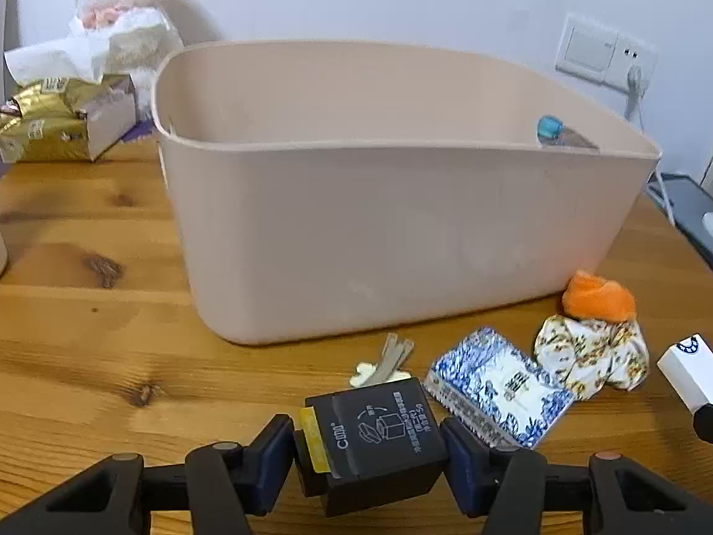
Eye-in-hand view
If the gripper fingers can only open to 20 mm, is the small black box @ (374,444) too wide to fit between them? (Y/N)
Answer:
Y
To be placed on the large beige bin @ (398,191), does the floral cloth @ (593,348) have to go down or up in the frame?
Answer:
Up
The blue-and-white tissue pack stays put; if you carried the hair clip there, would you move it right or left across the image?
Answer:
Right
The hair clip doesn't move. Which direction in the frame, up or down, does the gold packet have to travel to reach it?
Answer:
Down
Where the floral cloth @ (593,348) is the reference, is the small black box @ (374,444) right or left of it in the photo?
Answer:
Left
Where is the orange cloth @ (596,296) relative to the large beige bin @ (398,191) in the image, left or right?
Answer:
Right
